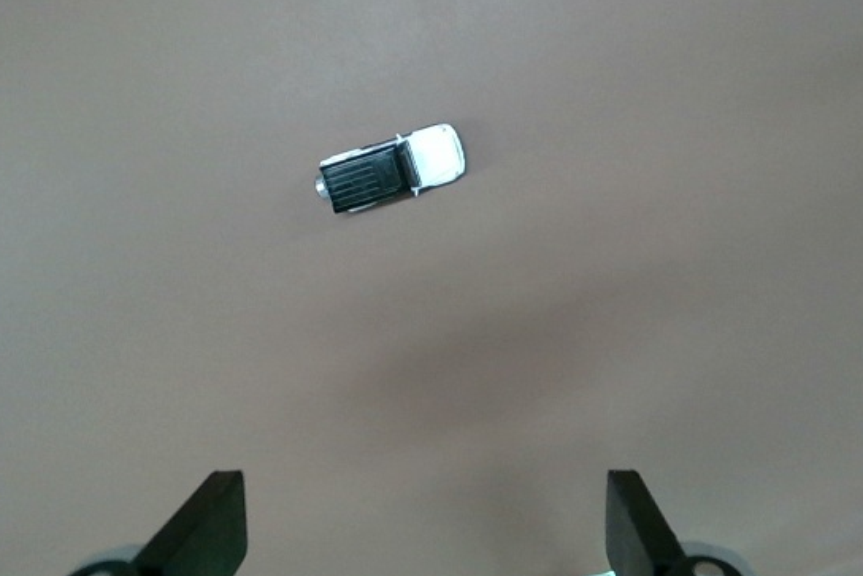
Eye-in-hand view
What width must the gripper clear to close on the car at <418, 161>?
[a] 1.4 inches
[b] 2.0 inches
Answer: [b] 2.0 inches
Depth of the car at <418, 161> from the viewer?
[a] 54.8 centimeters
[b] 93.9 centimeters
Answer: [a] 54.8 centimeters
